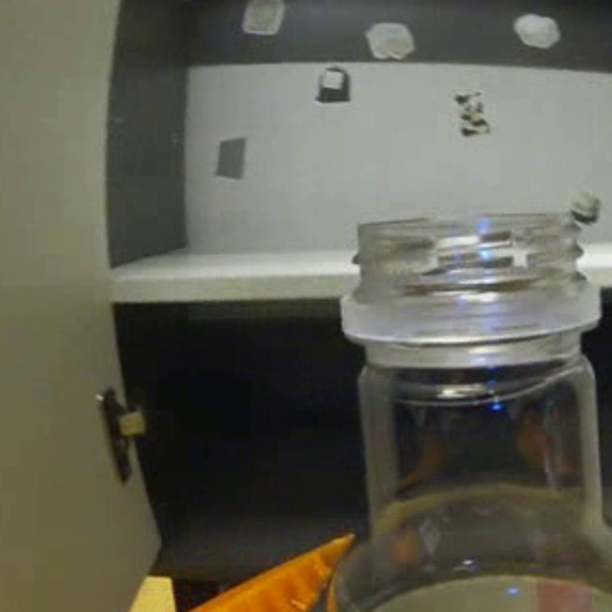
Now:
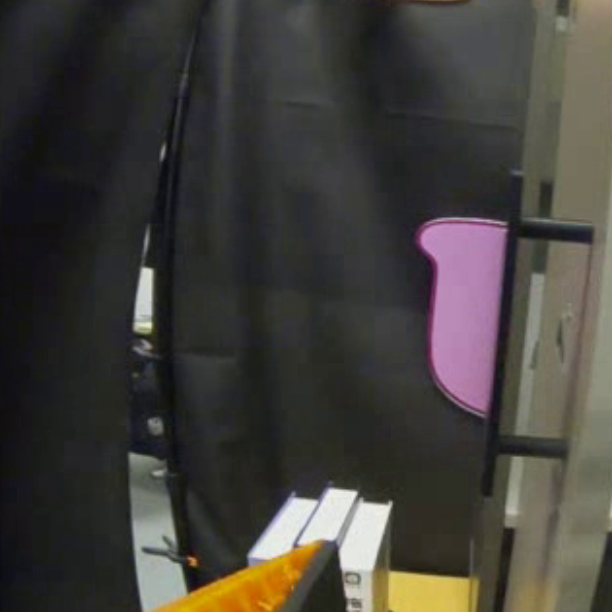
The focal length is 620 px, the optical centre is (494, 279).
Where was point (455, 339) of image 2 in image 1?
hidden
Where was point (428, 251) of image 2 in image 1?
hidden
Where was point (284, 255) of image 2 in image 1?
out of view
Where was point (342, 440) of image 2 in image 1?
hidden
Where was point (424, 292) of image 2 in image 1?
hidden
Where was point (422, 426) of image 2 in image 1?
hidden
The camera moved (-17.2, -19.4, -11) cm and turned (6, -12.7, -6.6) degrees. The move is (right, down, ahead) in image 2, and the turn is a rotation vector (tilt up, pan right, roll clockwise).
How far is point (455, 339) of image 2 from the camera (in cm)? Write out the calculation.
Match in image 1: hidden, so can't triangulate
Estimated depth ≈ 81.1 cm
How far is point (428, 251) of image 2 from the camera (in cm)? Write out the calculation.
Match in image 1: hidden, so can't triangulate
Estimated depth ≈ 80.0 cm
